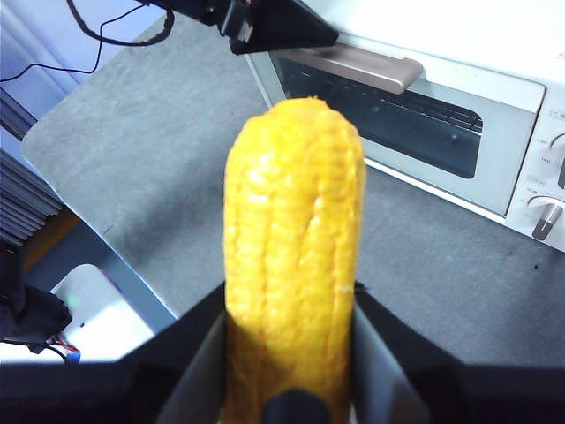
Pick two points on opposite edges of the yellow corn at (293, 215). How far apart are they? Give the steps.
True size: about 7.3 cm
Edges: (291, 388), (295, 99)
Apparent size = sqrt((295 - 291)^2 + (388 - 99)^2) = 289 px
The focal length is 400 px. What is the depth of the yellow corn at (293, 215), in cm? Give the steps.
Depth = focal length * true size / apparent size = 400 * 7.3 / 289 = 10.1 cm
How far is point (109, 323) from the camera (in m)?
0.466
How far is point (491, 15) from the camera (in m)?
0.267
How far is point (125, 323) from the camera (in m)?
0.461
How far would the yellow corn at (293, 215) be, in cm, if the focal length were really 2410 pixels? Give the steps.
Depth = focal length * true size / apparent size = 2410 * 7.3 / 289 = 60.9 cm
